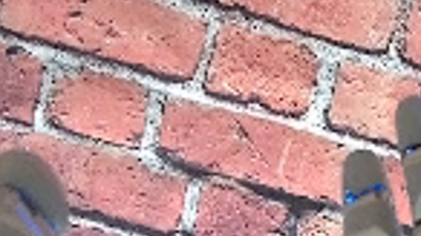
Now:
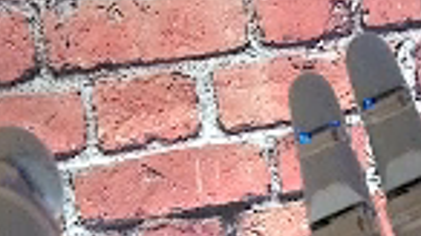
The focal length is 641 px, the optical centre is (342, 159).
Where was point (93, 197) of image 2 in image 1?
[178, 129]
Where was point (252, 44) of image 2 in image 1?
[390, 53]
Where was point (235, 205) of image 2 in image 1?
[307, 201]
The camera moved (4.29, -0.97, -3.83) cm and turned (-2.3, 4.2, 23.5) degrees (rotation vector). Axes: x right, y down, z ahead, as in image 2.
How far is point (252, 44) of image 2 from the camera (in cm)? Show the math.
In image 1: (390, 53)
Lens distortion: small, but non-square pixels can throw off triangulation
Depth ≈ 58.6 cm
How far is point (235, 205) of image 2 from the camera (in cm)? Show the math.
In image 1: (307, 201)
Lens distortion: small
Corrected for the turn = (307, 201) rotated by (2.3, -4.2, -23.5) degrees = (276, 196)
Shift in x = 276 − 235 = 41 px
Pixels from centre = 276 − 342 = -66 px
Depth = (focal length × move right − pixels from centre × move ahead) ÷ shift = (641 × 4.29 − (-66) × (-3.83)) ÷ 41 = (2749.89 − 252.78) ÷ 41 = 2497.11 ÷ 41 = 60.9 cm
